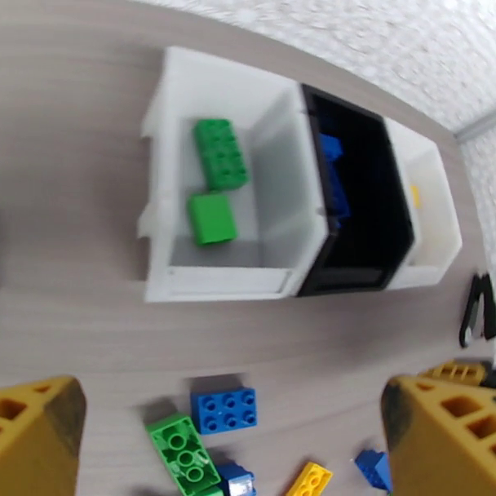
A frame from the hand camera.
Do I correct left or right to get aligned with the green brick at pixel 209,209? left
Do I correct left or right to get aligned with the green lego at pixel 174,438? left
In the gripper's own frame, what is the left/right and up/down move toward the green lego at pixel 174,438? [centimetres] 4 centimetres left; 14 centimetres down
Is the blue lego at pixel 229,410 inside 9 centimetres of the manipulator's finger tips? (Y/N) N
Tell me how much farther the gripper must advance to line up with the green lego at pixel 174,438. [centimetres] 6 centimetres
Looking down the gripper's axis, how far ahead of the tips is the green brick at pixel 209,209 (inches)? 8 inches
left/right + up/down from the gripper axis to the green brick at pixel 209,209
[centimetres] 1 centimetre to the left, 2 centimetres down
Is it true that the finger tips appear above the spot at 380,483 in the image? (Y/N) Y
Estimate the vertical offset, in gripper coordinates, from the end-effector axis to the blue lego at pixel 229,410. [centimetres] 14 centimetres down
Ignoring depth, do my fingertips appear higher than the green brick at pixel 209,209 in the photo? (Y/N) N
